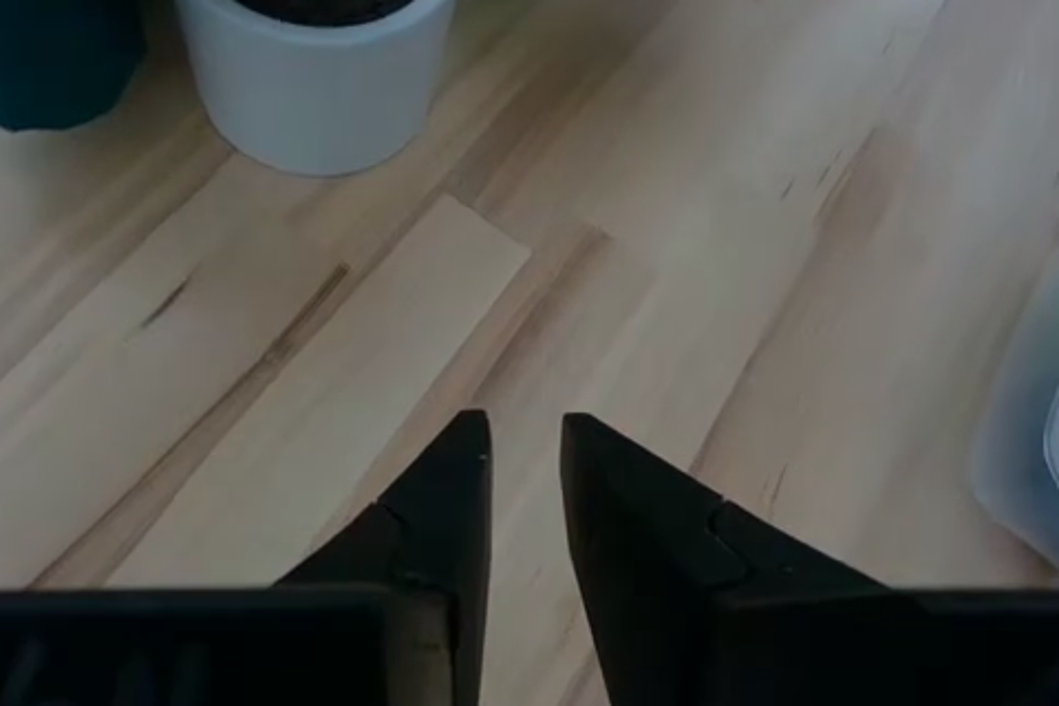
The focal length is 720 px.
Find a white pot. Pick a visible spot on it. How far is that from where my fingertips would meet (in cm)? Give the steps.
Where the fingertips would meet: at (527, 455), depth ≈ 11.0 cm
White pot: at (316, 91), depth ≈ 22.7 cm
Ahead = object depth − fingertip depth = 22.7 − 11.0 = 11.7 cm
Right of the fingertips ≈ -5.6 cm
Down from the fingertips ≈ -9.5 cm
Straight-line distance = √(ahead² + right² + down²) = √(11.7² + (-5.6)² + (-9.5)²) = 16.1 cm
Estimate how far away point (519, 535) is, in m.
0.241
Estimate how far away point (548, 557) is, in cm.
24.1
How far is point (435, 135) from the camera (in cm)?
29.0
